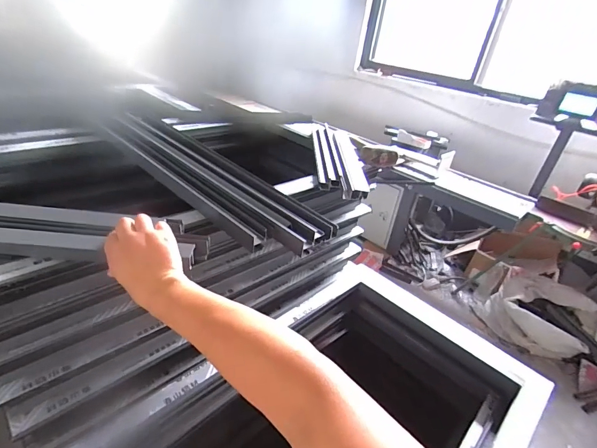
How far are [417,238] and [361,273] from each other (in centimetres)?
171.2

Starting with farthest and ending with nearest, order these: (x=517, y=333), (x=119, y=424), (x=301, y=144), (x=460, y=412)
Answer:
(x=517, y=333), (x=301, y=144), (x=460, y=412), (x=119, y=424)

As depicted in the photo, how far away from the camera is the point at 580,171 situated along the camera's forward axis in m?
2.257

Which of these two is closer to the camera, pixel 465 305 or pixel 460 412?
pixel 460 412

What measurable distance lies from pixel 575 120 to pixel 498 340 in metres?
1.468

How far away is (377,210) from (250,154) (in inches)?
61.23

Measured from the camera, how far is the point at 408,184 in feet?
7.759

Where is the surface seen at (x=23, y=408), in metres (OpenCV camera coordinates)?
(-0.483, 0.324, 0.611)

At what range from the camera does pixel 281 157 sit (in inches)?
48.85

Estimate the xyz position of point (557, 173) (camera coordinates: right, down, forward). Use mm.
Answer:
(1722, -336, 2428)

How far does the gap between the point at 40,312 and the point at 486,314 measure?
2.432 meters

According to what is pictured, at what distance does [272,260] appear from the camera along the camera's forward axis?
90.4cm

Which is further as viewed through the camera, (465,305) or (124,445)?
(465,305)

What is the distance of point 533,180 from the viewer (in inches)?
92.05

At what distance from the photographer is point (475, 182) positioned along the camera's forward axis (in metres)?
2.426

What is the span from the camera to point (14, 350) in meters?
0.548

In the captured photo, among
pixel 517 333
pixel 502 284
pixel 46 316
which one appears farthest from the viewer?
pixel 502 284

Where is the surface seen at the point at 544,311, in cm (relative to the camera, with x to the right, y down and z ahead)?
(132.0, 46.9, 195.6)

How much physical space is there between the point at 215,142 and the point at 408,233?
71.28 inches

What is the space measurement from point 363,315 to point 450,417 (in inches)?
13.65

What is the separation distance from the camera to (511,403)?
82.1 cm

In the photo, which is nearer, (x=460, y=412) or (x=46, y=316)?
(x=46, y=316)

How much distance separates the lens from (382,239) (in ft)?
8.924
